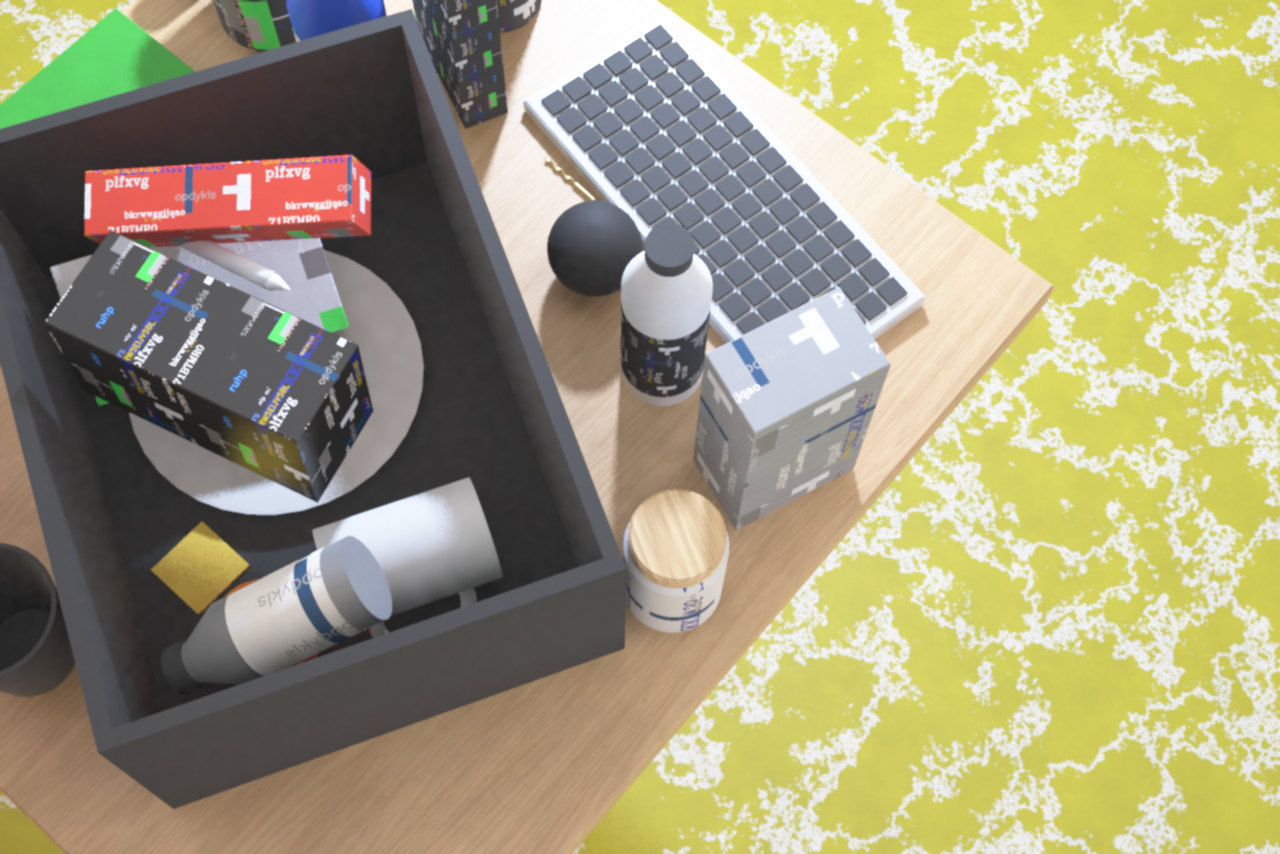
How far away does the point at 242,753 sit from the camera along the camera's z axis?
1.015m

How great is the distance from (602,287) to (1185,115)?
1.309 meters

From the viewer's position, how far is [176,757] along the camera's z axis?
0.974 meters

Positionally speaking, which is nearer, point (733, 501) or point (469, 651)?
point (469, 651)

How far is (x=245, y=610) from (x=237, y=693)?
7.2cm

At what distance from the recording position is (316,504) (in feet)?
3.714

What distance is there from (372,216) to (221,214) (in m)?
0.198

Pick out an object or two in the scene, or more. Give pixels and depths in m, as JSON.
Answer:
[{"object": "bottle", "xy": [282, 618], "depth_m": 0.981}]

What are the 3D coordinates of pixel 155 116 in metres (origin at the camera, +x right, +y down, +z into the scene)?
(-0.307, -0.197, 1.089)

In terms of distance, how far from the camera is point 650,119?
1250 millimetres

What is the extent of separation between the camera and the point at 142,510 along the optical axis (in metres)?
1.144

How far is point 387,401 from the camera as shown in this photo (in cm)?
116.5

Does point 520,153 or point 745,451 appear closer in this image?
point 745,451

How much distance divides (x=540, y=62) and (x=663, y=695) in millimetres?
491

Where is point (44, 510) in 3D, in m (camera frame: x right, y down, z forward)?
(-0.335, 0.047, 0.967)

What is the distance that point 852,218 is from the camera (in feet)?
4.023

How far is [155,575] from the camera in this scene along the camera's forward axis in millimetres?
1127
